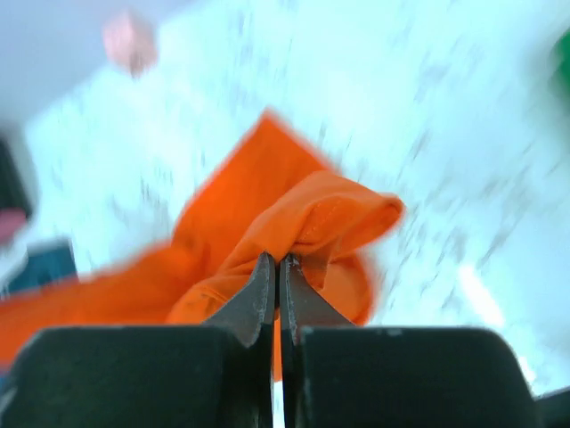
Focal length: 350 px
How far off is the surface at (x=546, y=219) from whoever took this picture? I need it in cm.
Approximately 37.6 cm.

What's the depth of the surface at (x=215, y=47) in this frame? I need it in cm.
Around 55.9 cm.

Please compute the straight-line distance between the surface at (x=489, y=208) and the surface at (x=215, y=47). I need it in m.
Approximately 0.463 m.

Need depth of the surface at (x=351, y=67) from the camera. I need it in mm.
Its depth is about 477 mm.

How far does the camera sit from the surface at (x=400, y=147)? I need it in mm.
439 mm or so.

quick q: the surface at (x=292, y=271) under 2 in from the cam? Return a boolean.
false

